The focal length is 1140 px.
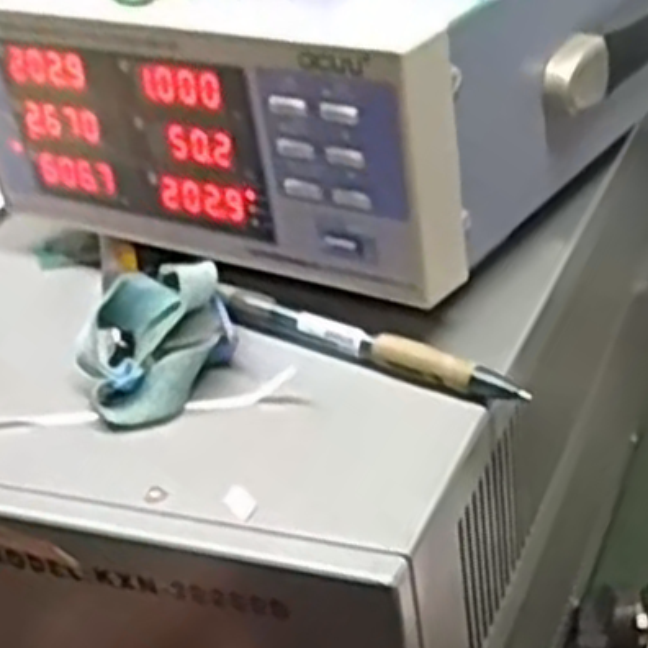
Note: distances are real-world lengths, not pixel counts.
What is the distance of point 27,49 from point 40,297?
0.099 meters

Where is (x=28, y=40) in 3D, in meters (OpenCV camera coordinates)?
(-0.106, -0.102, 0.447)

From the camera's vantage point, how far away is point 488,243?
410 mm

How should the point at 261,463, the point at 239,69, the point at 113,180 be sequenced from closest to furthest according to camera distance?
the point at 261,463 < the point at 239,69 < the point at 113,180

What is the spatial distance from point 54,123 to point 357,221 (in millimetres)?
143

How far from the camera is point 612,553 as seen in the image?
23.28 inches

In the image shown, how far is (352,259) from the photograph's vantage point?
39.3cm

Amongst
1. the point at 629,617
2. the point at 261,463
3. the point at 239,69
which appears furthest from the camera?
the point at 629,617

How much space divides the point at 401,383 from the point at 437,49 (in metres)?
0.104

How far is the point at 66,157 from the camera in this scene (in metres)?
0.469

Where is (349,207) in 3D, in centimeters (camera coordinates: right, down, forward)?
(0.9, -3.8, 38.5)

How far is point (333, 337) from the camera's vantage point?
0.400m

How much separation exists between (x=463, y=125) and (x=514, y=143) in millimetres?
29

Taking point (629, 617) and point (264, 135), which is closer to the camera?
point (264, 135)

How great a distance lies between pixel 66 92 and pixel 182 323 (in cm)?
10.7

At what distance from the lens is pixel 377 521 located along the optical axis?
32.0 cm

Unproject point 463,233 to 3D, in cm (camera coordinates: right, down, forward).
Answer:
(4.8, -3.0, 39.1)

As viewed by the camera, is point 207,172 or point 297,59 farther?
point 207,172

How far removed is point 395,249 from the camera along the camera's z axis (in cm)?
38.1

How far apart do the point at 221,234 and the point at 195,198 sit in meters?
0.016

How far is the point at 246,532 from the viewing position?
1.062 feet

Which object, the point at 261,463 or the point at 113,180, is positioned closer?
the point at 261,463

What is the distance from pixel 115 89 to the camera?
1.411 feet
